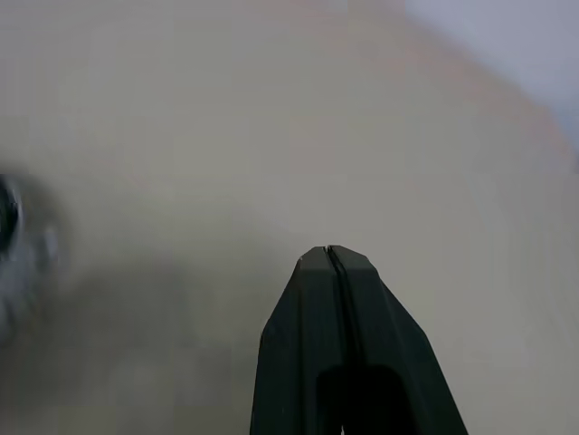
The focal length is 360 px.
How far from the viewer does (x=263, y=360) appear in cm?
6.2

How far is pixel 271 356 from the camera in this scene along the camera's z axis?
0.062m

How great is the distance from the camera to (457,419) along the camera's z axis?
5.5 centimetres

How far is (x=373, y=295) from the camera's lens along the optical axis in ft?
0.225

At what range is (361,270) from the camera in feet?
0.245

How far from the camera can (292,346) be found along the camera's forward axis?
62mm
